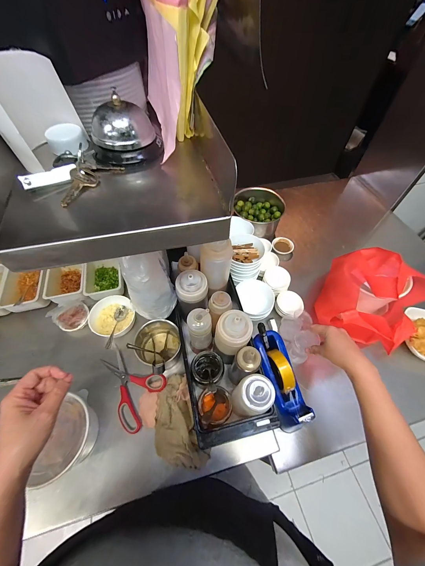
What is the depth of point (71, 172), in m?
0.23
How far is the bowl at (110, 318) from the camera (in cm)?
55.9
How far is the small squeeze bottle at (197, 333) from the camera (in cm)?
48.1
